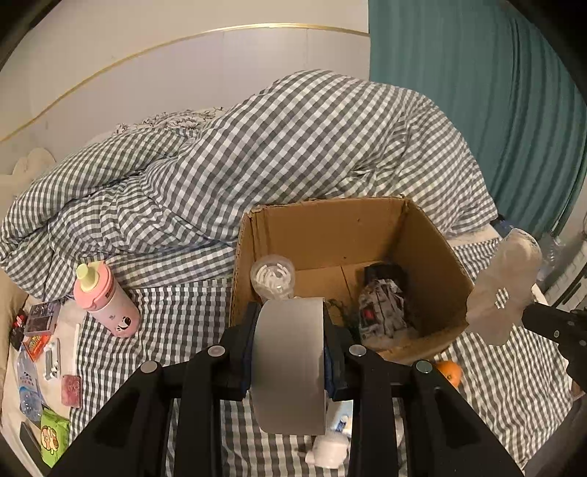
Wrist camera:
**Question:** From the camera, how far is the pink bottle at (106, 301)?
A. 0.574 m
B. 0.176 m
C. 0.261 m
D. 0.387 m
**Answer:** C

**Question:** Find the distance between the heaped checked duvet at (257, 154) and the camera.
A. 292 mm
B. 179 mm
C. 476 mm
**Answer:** A

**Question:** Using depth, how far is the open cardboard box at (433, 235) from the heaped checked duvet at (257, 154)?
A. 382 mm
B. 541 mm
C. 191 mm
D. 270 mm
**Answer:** D

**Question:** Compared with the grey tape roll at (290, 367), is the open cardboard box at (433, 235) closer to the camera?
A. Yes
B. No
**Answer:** B

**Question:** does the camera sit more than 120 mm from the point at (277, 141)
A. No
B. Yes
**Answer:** B

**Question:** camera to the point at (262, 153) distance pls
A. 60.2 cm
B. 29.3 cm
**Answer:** B

